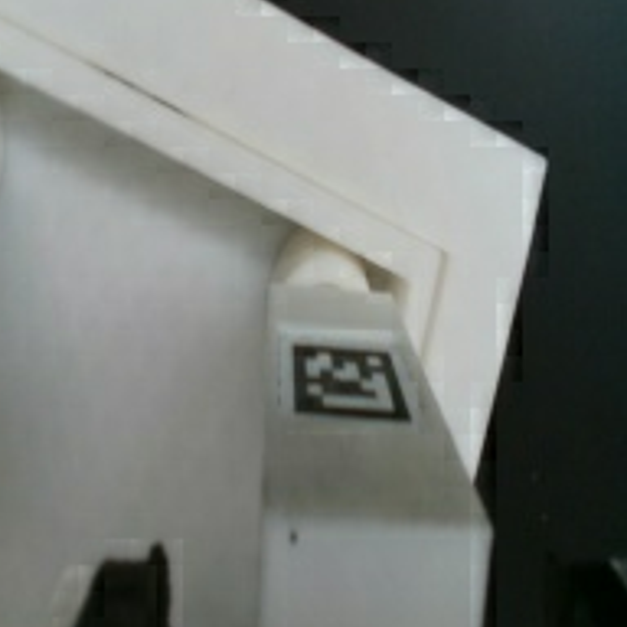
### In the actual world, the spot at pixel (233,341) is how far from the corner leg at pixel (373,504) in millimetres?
104 millimeters

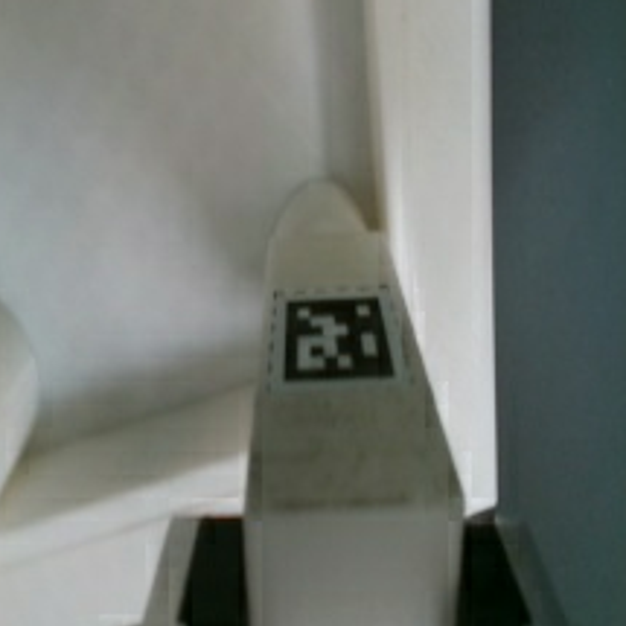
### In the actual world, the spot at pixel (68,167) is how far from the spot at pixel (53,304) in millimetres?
28 millimeters

